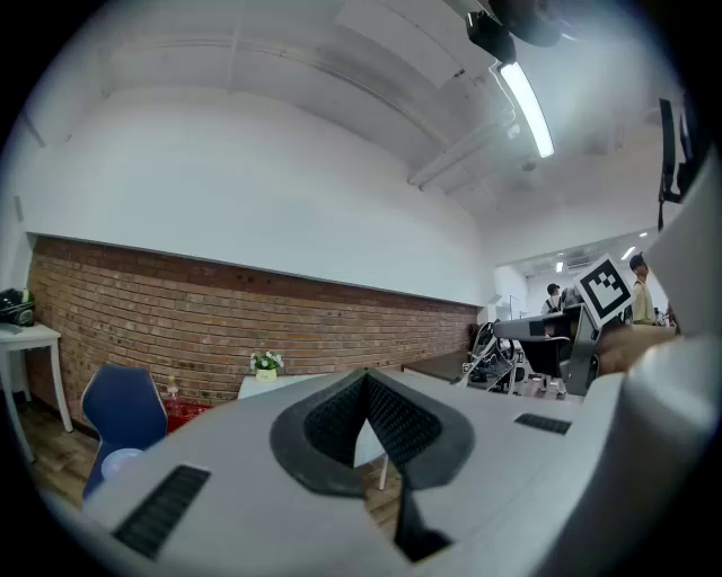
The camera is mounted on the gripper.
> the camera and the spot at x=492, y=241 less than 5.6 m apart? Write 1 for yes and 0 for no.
1
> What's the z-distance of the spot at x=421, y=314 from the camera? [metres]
1.715
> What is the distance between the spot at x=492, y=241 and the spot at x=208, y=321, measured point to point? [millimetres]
3769
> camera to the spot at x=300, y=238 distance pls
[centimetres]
103.6
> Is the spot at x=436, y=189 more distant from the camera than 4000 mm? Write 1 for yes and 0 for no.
0
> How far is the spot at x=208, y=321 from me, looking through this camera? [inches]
31.5
